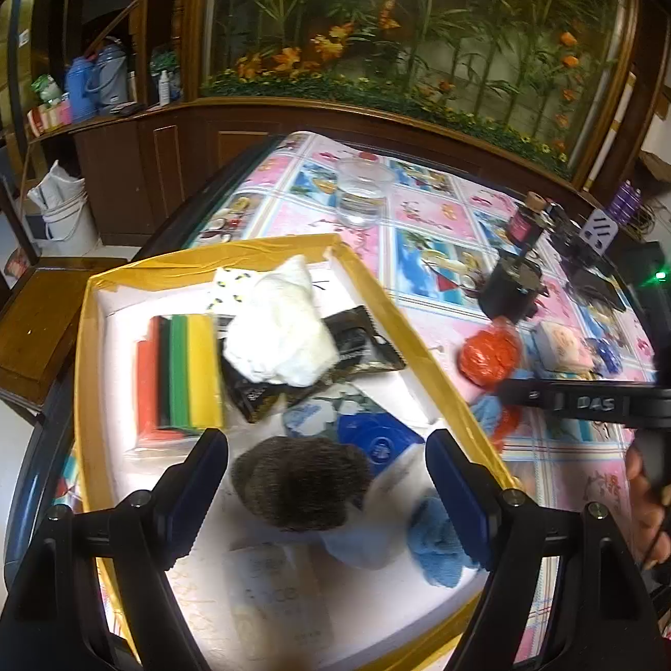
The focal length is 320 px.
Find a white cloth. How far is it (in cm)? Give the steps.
Location: (277, 331)
Edge pixels: (224, 349), (320, 314)
Size in the image = √((320 − 224)² + (349 − 314)²) = 102 px
Physical size ≈ 6.1 cm
Depth = focal length × physical size ÷ size in the image = 320 × 6.1 ÷ 102 = 19.1 cm
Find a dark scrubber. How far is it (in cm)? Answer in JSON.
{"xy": [301, 483], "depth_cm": 13.0}
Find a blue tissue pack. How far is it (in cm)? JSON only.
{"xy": [376, 439], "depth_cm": 17.3}
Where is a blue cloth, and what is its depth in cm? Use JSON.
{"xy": [437, 542], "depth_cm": 13.8}
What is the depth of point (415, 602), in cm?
14.5
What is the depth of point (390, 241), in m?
0.37
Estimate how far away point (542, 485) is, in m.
0.20
